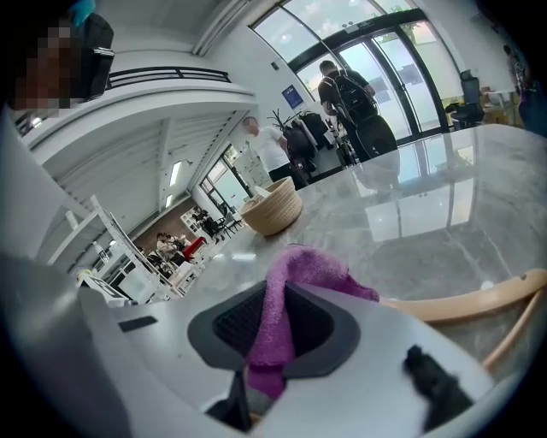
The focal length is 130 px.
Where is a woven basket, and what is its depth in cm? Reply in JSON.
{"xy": [270, 215], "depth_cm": 30.7}
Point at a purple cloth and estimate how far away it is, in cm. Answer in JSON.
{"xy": [301, 263], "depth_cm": 11.3}
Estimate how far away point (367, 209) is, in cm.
20.9
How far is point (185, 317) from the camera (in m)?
0.237
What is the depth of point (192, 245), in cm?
292.6
